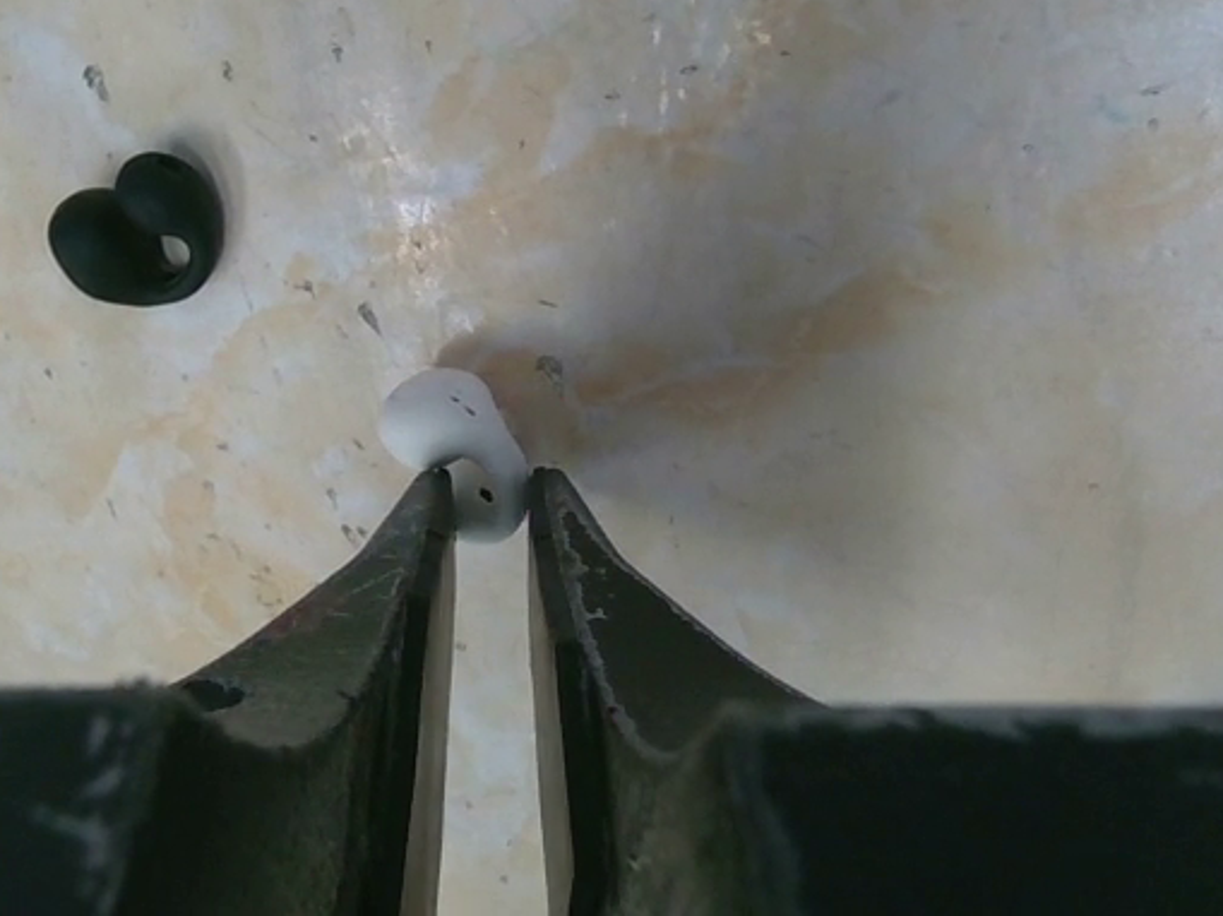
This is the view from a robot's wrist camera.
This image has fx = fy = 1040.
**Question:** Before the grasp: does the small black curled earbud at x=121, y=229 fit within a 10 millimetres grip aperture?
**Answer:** No.

